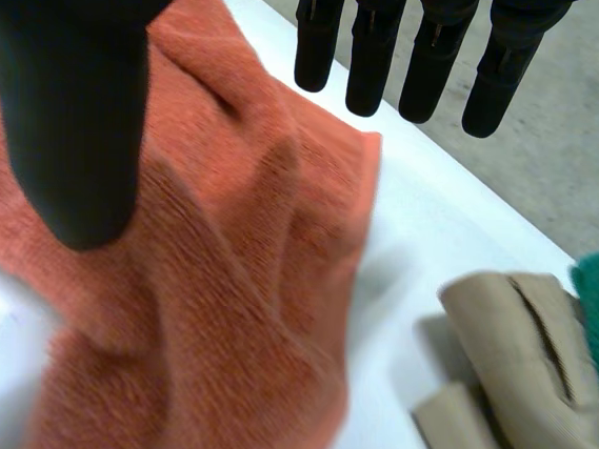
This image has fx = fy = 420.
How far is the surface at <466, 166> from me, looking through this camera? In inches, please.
~21.2 inches

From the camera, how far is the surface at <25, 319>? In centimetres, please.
~11.9 centimetres

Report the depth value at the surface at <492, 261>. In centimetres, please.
~33.2 centimetres

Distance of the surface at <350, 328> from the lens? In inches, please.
~7.3 inches

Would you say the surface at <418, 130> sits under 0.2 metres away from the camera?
nope

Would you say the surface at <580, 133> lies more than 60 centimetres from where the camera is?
nope

